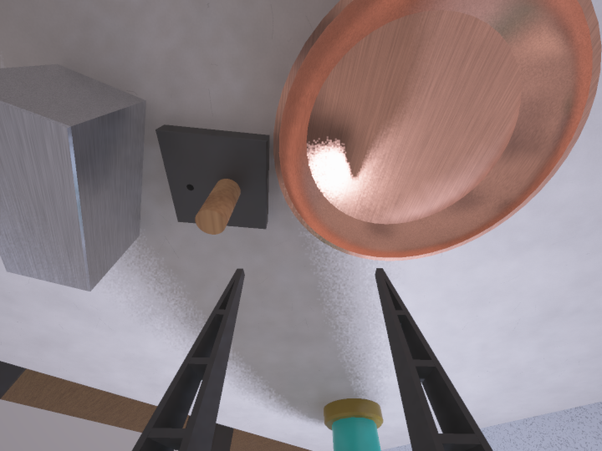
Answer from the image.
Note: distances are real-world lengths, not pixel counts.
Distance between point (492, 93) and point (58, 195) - 211 mm
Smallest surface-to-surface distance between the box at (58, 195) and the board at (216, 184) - 10 mm
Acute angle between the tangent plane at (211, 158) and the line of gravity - 90°
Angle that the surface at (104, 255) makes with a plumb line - 0°
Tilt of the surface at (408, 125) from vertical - 90°
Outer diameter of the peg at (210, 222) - 15 mm
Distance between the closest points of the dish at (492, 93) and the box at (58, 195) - 71 mm
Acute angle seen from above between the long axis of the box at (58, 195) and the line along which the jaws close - 66°
